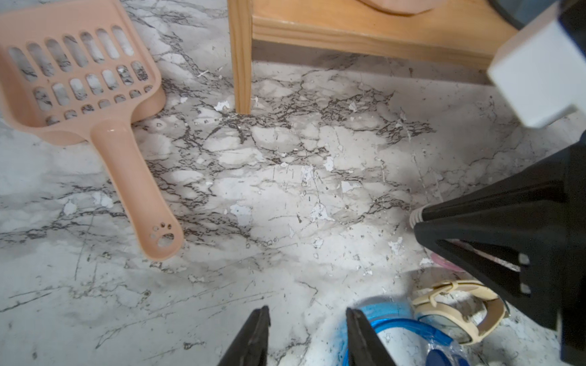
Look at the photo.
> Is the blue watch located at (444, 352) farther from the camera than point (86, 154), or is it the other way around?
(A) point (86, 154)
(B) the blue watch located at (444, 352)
(A)
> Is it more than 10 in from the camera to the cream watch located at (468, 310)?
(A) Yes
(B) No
(B)
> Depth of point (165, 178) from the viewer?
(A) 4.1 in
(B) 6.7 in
(B)
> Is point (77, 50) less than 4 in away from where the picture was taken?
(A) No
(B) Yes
(A)
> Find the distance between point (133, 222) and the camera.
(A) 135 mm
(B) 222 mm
(A)
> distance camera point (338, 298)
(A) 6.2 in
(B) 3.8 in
(A)
